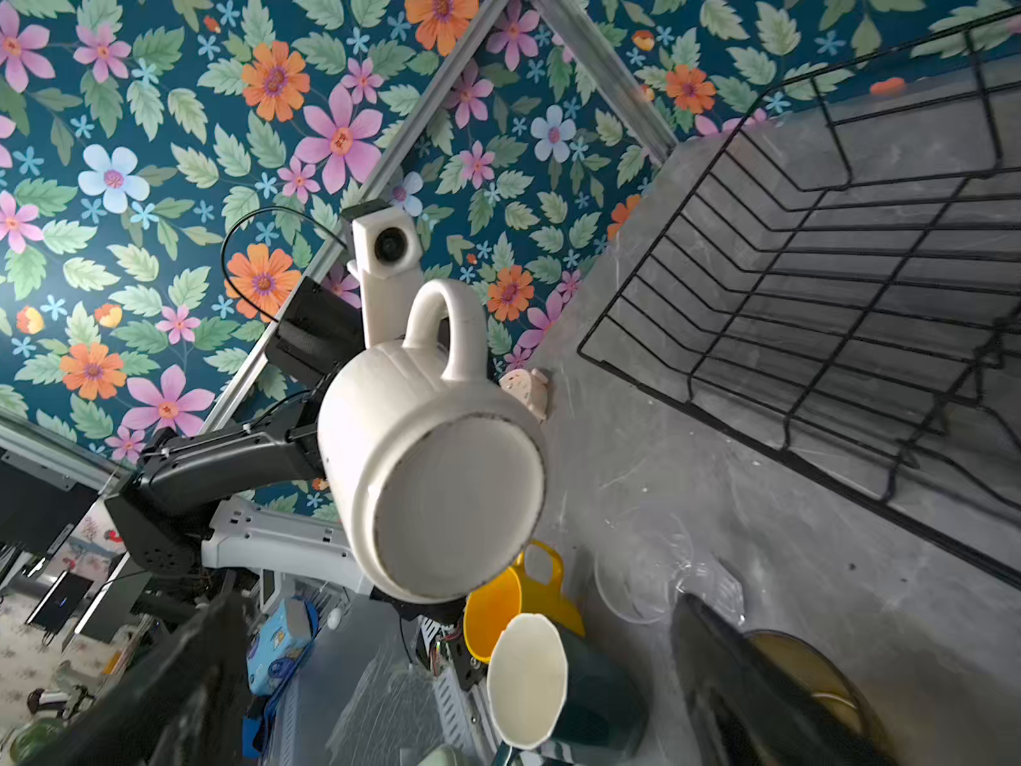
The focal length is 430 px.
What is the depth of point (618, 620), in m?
0.410
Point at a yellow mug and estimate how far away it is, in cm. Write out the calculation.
Location: (536, 597)
Opposite edges: (464, 614), (561, 586)
Size in pixels = sqrt((561 - 464)^2 + (614 - 586)^2) = 101 px
True size: about 10.4 cm
Depth = focal length * true size / size in pixels = 430 * 10.4 / 101 = 44.3 cm
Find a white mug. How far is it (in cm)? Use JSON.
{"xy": [431, 445], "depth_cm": 14.4}
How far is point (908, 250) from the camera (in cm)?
37.1
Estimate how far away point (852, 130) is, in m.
0.488
